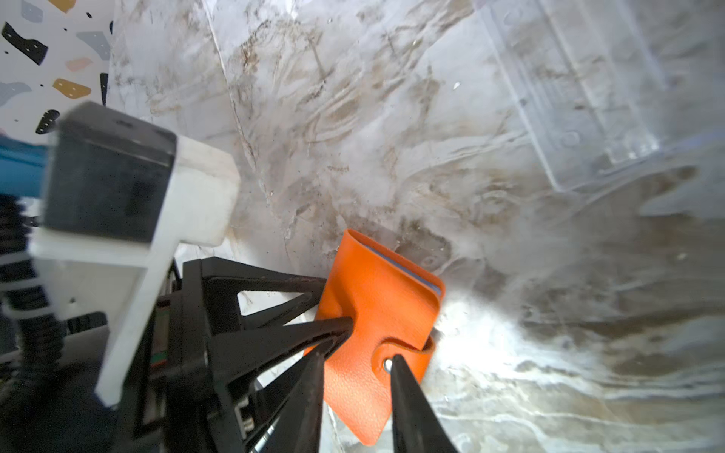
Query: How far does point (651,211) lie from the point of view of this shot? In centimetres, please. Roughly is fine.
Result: 10
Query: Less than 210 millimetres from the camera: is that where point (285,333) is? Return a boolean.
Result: true
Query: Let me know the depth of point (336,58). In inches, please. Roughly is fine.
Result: 7
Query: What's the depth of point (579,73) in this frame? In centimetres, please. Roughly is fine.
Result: 11
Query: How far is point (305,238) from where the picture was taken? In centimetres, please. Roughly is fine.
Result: 20
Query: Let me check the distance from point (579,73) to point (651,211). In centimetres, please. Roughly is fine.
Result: 6
